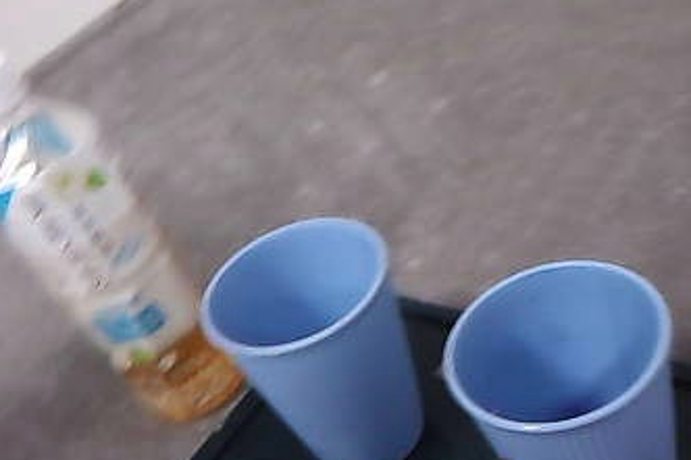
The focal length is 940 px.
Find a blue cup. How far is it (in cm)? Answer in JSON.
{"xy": [298, 307], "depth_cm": 44.5}
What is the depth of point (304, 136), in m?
0.704
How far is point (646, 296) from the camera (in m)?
0.343
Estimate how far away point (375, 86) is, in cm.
73.2
